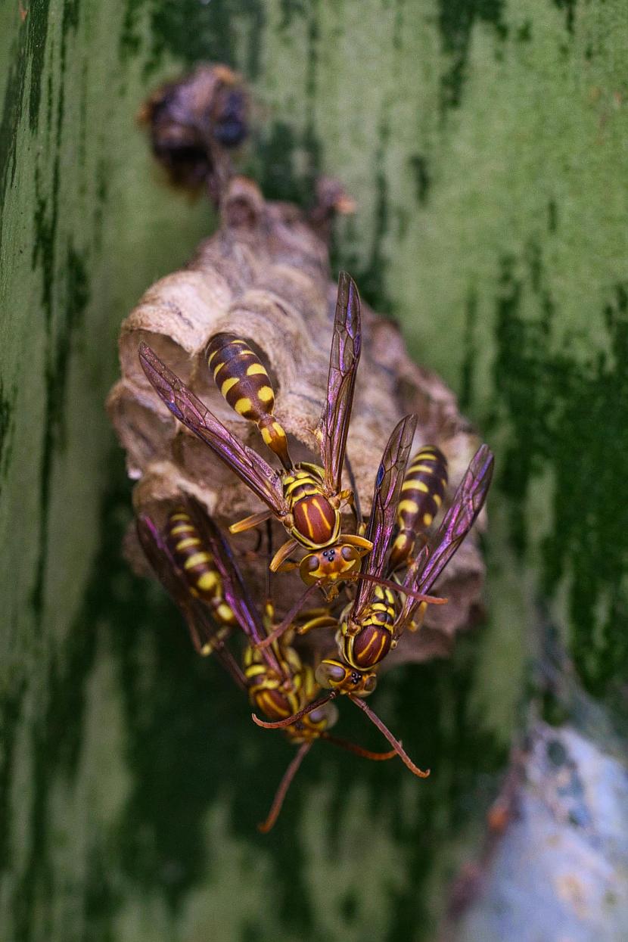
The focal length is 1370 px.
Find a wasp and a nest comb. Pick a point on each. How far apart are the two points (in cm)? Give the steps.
Wasp: at (383, 608), depth: about 9.3 cm
Nest comb: at (296, 353), depth: about 9.7 cm
Gap in the image plane: about 1.9 cm
Depth gap = 9.7 - 9.3 = 0.4 cm
Straight-line distance = sqrt(gap in the image plane^2 + depth gap^2) = sqrt(1.9^2 + 0.4^2) = 1.9 cm
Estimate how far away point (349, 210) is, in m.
0.112
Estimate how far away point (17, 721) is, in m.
0.107
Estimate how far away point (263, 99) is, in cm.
11.1
